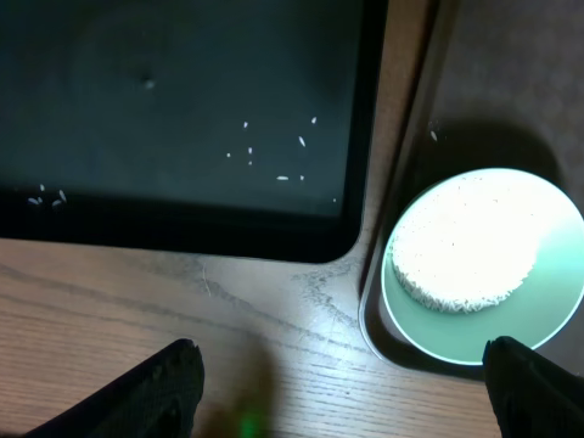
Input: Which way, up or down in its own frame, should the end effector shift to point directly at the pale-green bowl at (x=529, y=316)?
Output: Down
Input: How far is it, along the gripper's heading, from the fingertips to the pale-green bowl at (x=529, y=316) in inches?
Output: 5.2 inches
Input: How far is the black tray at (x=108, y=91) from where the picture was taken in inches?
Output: 9.3 inches
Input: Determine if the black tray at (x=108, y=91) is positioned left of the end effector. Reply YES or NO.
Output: YES
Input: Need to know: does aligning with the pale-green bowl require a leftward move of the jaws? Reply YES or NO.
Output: NO
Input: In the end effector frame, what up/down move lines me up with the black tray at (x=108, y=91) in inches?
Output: Up 1.5 inches
